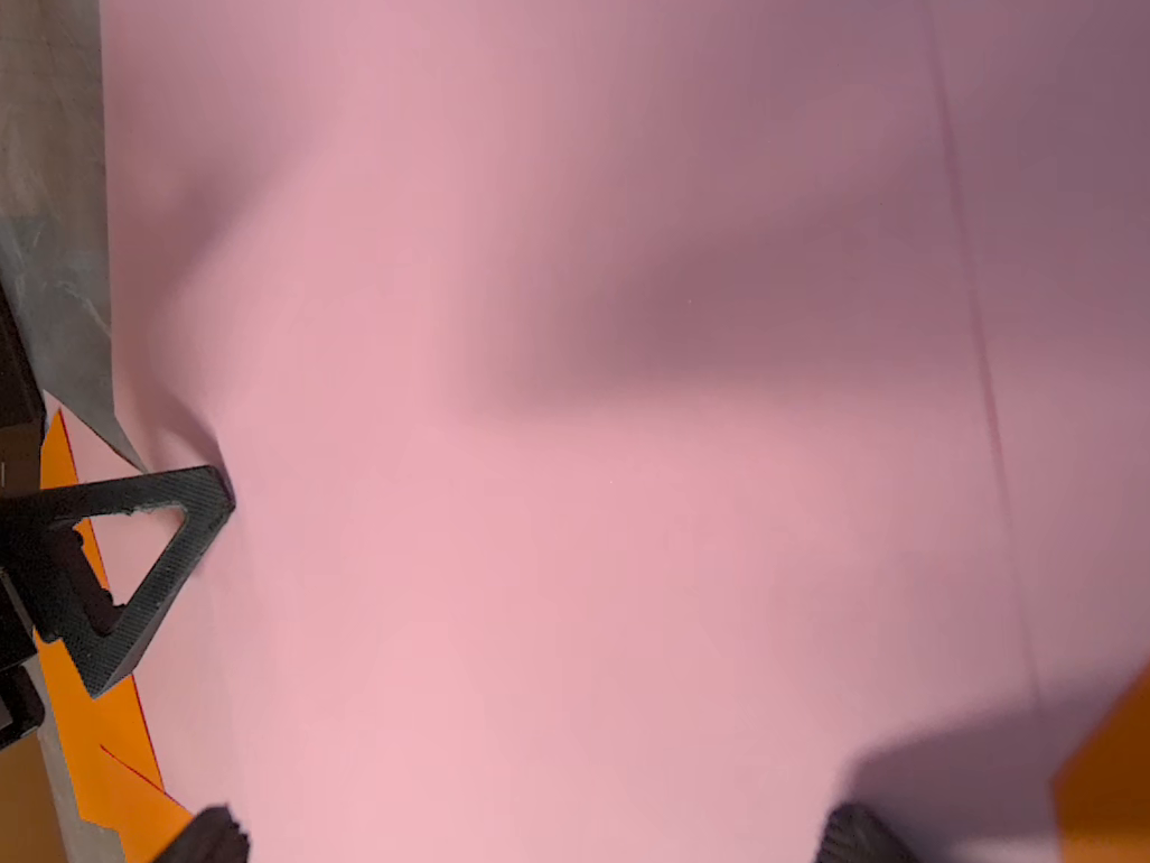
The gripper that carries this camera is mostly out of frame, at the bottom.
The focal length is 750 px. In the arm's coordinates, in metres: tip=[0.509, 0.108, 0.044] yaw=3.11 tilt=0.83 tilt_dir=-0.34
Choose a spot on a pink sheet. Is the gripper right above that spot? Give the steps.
Pink sheet: pixel (567, 225)
Where the gripper would land: (693, 728)
Offset right in the image ~ -0.026 m
Offset up in the image ~ 0.071 m
Image right, in the arm's axes = (cos(yaw), sin(yaw)) = (cos(3.11), sin(3.11)) = (-1.000, 0.032)
Image up, in the arm's axes = (-sin(yaw), cos(yaw)) = (-0.032, -1.000)
Move = offset right * image right + offset up * image up = -0.026 * (-1.000, 0.032) + 0.071 * (-0.032, -1.000) = (0.024, -0.072) m
Goal = tip + move = (0.509, 0.108) + (0.024, -0.072) = (0.533, 0.036) m
Distance to move = sqrt(0.024**2 + (-0.072)**2) = 0.076 m
Lined up (within 0.02 m)? 0.076 >= 0.02, so no
